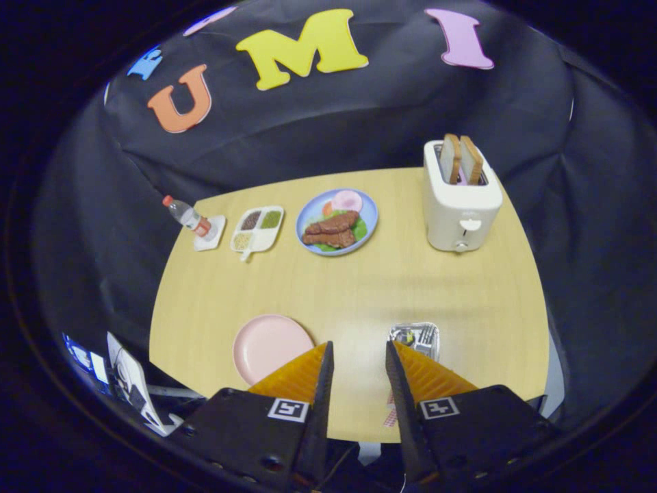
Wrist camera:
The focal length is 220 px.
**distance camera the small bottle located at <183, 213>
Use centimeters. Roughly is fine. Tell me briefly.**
The small bottle located at <183, 213> lies at roughly 55 centimeters from the camera.

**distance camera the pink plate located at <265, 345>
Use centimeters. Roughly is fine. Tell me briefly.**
The pink plate located at <265, 345> lies at roughly 42 centimeters from the camera.

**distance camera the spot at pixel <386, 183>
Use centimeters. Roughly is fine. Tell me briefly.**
The spot at pixel <386, 183> lies at roughly 58 centimeters from the camera.

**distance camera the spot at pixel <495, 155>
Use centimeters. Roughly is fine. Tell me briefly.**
The spot at pixel <495, 155> lies at roughly 55 centimeters from the camera.

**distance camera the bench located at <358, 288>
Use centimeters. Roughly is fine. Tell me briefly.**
The bench located at <358, 288> lies at roughly 44 centimeters from the camera.

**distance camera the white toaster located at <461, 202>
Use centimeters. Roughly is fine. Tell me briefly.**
The white toaster located at <461, 202> lies at roughly 29 centimeters from the camera.

